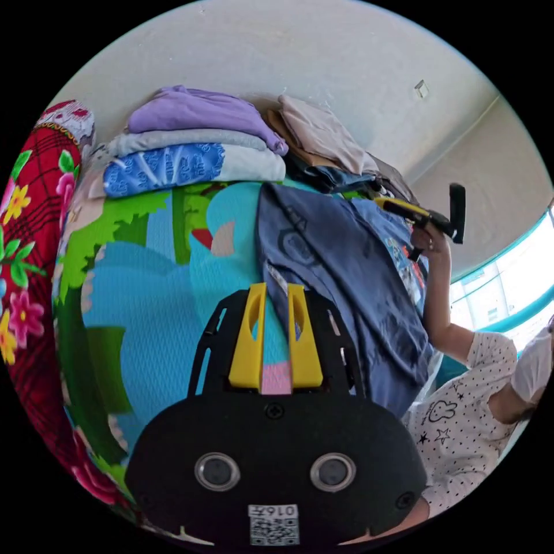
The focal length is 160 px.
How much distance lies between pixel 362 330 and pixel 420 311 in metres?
0.301

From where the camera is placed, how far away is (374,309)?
1.055 feet

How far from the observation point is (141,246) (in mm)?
201

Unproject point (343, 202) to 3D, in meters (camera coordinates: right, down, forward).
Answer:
(0.188, -0.230, 0.419)

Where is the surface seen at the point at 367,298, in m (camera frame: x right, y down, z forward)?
(0.193, 0.034, 0.325)

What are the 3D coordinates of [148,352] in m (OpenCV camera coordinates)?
(-0.162, 0.088, 0.153)

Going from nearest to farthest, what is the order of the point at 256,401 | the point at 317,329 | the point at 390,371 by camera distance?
1. the point at 256,401
2. the point at 317,329
3. the point at 390,371

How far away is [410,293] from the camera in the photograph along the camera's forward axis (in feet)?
1.333

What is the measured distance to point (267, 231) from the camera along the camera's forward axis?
301mm

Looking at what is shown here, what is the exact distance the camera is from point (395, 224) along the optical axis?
560 millimetres

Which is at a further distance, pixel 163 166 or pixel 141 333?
pixel 163 166

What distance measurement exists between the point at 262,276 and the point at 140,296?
0.186m

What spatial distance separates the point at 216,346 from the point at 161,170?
32.8cm

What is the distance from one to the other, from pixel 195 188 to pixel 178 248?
0.157m

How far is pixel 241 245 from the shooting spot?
27.1 centimetres

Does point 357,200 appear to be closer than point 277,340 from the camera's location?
No

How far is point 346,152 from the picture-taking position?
379mm

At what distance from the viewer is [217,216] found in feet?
0.911

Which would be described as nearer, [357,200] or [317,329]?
[317,329]

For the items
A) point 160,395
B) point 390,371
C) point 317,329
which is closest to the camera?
point 317,329

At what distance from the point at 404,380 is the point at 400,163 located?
1631mm

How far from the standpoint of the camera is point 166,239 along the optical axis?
8.79 inches

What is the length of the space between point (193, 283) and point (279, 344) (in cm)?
15.1
